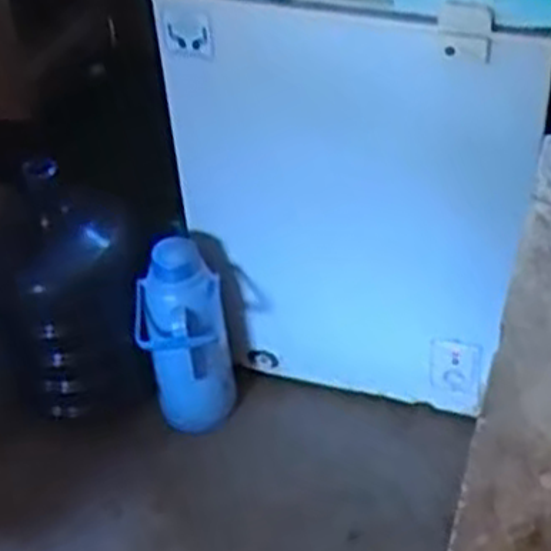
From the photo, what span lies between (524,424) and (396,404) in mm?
1138

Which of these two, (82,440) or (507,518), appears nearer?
(507,518)

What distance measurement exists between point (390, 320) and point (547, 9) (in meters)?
0.718

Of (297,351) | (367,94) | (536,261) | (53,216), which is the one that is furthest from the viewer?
(297,351)

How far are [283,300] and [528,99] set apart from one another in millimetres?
662

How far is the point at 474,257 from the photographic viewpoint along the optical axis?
1680 millimetres

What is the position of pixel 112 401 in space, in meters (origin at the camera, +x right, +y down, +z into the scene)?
(-0.285, 0.220, 1.819)

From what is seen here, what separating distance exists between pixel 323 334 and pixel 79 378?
43.9 centimetres

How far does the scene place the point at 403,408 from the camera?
6.062ft

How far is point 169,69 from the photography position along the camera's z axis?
1.535 meters

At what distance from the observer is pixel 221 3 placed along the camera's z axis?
55.97 inches

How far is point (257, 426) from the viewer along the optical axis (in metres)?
1.843

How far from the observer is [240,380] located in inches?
76.78

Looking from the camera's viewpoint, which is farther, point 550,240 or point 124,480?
point 124,480

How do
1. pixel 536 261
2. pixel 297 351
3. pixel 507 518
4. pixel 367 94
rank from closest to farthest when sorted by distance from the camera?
pixel 507 518 < pixel 536 261 < pixel 367 94 < pixel 297 351

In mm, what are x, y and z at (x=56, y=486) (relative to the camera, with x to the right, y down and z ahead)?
(-377, 361, 1811)

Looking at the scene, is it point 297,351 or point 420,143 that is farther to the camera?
point 297,351

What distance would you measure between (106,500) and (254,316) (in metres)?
0.406

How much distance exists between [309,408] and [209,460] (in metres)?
0.209

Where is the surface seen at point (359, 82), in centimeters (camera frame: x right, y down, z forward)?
(12.6, -29.3, 150.7)

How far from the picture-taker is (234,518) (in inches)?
67.24

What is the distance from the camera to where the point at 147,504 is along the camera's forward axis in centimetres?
173.9

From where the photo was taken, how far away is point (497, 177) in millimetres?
1557
